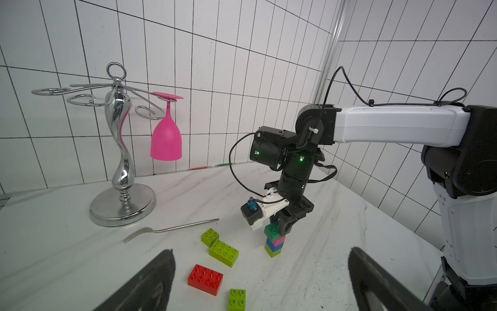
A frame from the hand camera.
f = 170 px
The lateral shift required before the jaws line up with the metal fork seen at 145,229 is 0.274m to the left.
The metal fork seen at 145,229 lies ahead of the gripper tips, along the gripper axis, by 0.244m.
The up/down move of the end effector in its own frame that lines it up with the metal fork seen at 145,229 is 0.255m down.
